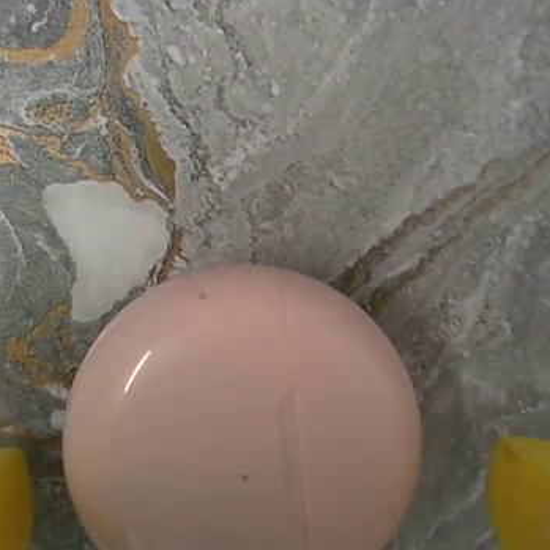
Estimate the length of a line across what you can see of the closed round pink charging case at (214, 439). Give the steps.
Real size ≈ 4.8 cm
Endpoints: (63, 439), (421, 439)
Size in pixels = 421 − 63 = 358 px
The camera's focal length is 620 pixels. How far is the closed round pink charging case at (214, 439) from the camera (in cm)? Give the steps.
Depth = focal length × real size / size in pixels = 620 × 4.8 / 358 = 8.3 cm
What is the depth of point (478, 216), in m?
0.095
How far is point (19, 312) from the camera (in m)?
0.093
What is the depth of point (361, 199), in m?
0.093
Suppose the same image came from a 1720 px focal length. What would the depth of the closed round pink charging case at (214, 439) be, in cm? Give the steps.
Depth = focal length × real size / size in pixels = 1720 × 4.8 / 358 = 23.1 cm
